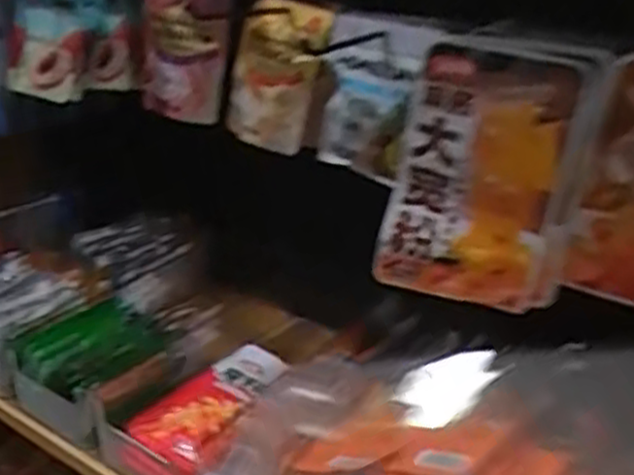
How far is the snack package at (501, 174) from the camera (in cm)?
46.0
